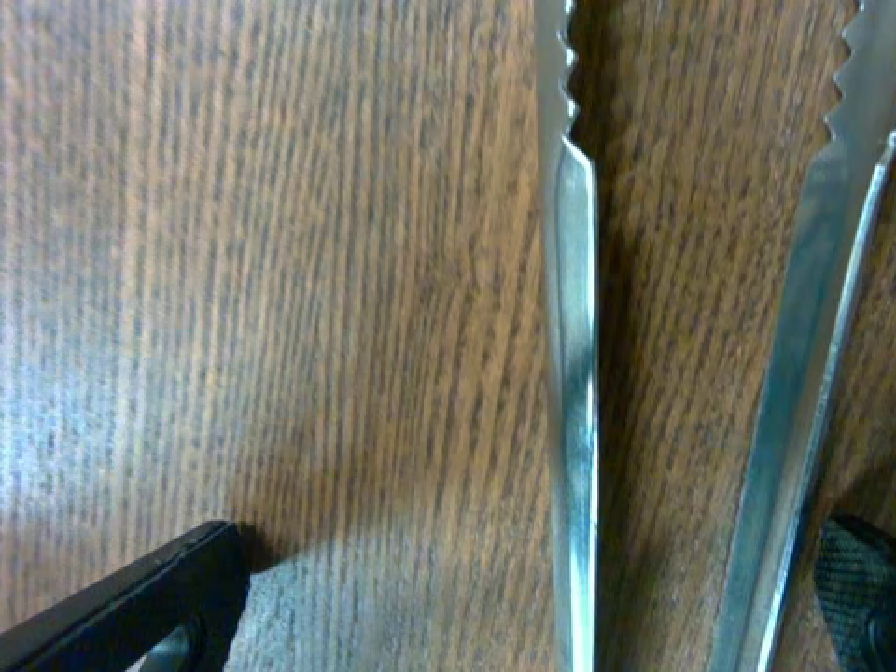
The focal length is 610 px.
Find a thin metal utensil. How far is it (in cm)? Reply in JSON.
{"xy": [883, 71], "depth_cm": 7.6}
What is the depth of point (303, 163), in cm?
8.0
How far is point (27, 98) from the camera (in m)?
0.078
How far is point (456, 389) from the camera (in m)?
0.089
